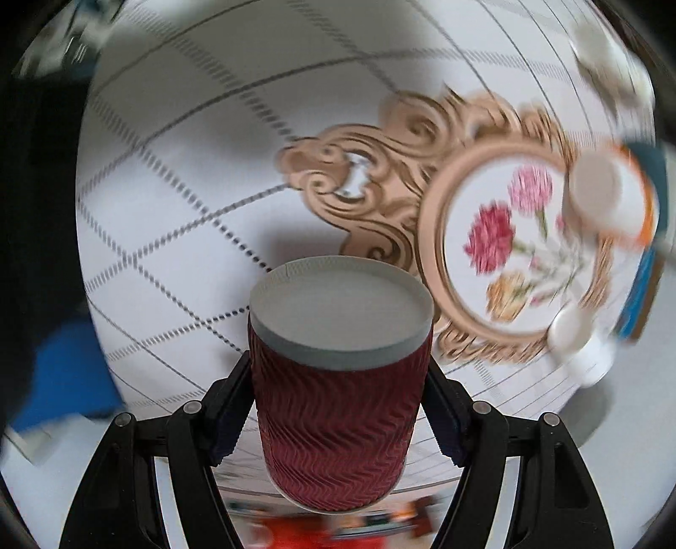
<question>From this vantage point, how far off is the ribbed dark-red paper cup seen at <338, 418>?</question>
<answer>It's about 3.1 in away.</answer>
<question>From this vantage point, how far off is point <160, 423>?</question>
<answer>It's about 2.6 in away.</answer>
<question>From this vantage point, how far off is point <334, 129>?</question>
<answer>It's about 5.1 in away.</answer>
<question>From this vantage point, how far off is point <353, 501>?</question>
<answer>It's about 3.6 in away.</answer>
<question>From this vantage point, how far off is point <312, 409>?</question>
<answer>It's about 3.1 in away.</answer>
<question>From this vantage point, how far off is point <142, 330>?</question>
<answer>It's about 7.1 in away.</answer>
